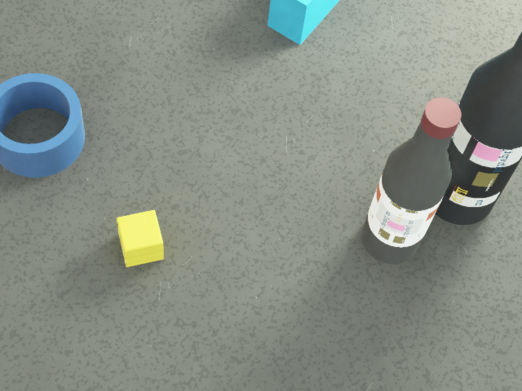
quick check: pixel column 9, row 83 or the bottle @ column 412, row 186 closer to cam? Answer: The bottle @ column 412, row 186 is the nearer one.
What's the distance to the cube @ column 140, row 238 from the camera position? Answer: Maybe 36.9 inches.
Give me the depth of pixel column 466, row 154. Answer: Depth: 35.8 inches.
